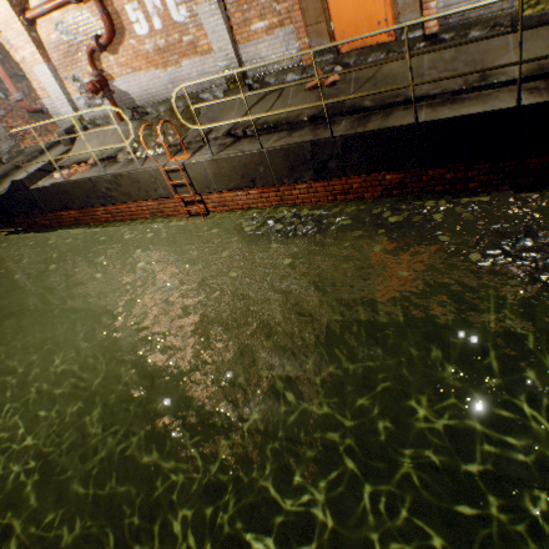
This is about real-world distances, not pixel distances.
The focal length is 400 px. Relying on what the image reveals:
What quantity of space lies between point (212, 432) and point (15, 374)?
24.4 ft

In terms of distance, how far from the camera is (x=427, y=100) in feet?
19.7

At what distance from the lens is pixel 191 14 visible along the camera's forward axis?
7568mm

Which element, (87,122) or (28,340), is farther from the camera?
(28,340)

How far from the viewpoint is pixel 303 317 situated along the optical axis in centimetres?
938

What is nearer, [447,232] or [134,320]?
[447,232]

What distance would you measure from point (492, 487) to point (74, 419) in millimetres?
9372

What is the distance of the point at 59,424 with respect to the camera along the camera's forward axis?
10.6 m

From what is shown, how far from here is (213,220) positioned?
26.8 ft

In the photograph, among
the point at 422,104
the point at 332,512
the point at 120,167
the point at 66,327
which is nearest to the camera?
the point at 422,104

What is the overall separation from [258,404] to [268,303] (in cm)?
220

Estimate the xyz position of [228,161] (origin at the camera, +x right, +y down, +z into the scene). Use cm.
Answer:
(-82, -204, 696)

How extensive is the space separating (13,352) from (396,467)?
480 inches

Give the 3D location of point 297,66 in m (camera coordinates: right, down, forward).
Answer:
(0.46, -4.14, 7.55)

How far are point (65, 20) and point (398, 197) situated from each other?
8.41 m

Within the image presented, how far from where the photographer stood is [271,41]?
7.47m

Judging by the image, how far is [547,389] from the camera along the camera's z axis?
7.12 metres

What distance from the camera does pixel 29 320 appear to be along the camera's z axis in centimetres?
1364

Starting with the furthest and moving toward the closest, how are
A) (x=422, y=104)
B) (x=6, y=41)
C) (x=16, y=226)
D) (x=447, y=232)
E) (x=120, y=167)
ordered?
1. (x=16, y=226)
2. (x=6, y=41)
3. (x=120, y=167)
4. (x=447, y=232)
5. (x=422, y=104)

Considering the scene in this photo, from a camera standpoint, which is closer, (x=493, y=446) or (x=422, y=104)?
(x=422, y=104)

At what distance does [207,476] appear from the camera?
8395mm

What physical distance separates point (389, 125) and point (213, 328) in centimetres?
671

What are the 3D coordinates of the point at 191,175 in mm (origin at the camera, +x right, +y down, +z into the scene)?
(-1585, -1922, 7449)
